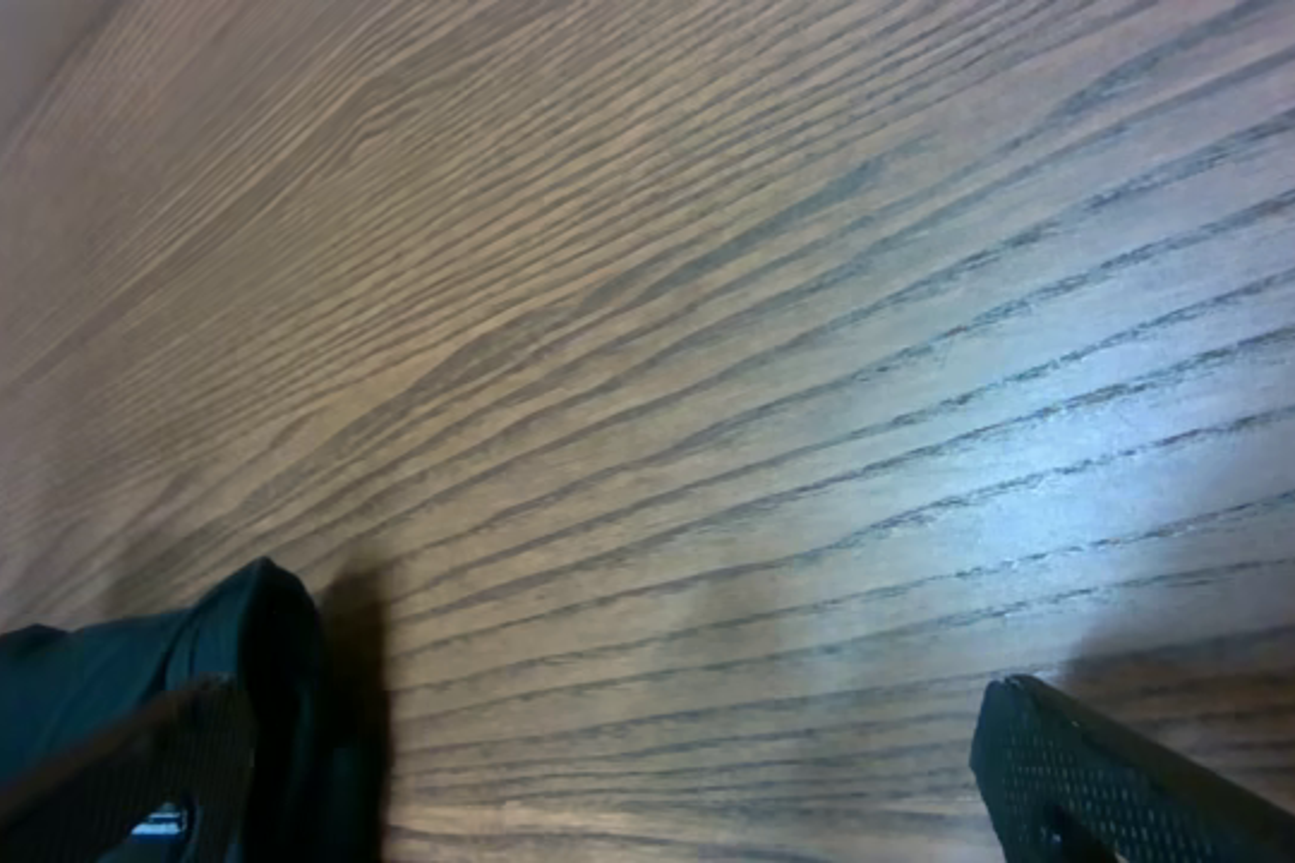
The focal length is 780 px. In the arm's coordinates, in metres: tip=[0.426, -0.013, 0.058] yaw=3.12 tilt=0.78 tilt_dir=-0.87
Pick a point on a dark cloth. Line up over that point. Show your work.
Dark cloth: at (49, 682)
Going straight down, the gripper lands at: (807, 644)
Gap right in the picture ≈ -0.228 m
Gap up in the picture ≈ -0.027 m
Picture right, in the arm's axes = (cos(yaw), sin(yaw)) = (cos(3.12), sin(3.12)) = (-1.000, 0.022)
Picture up, in the arm's axes = (-sin(yaw), cos(yaw)) = (-0.022, -1.000)
Move = gap right * picture right + gap up * picture up = -0.228 * (-1.000, 0.022) + (-0.027) * (-0.022, -1.000) = (0.229, 0.022) m
Goal = tip + move = (0.426, -0.013) + (0.229, 0.022) = (0.655, 0.009) m
Distance to move = sqrt(0.229^2 + 0.022^2) = 0.230 m
Lined up to begin with (within 0.02 m)? 0.230 >= 0.02, so no
